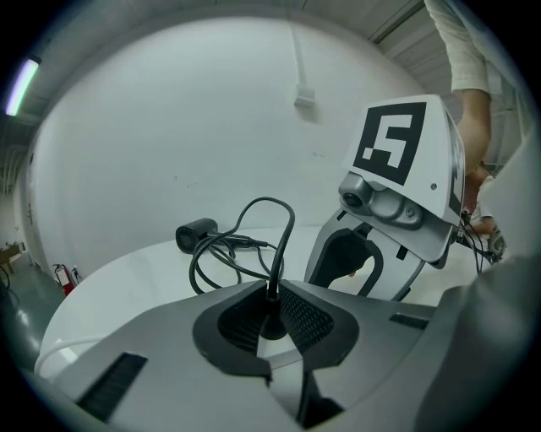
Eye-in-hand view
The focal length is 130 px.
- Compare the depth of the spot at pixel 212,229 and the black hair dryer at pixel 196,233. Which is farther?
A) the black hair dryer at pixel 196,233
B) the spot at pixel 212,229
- B
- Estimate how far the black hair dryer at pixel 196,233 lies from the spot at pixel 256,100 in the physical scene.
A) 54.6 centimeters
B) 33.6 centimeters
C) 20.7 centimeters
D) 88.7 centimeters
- A
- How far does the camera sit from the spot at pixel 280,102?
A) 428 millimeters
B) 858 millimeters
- A
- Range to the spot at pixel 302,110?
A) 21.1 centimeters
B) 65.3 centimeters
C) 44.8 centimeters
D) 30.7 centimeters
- C
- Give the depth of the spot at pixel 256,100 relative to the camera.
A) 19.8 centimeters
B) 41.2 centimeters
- B
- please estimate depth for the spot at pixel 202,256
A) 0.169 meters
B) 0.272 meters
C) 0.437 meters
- B
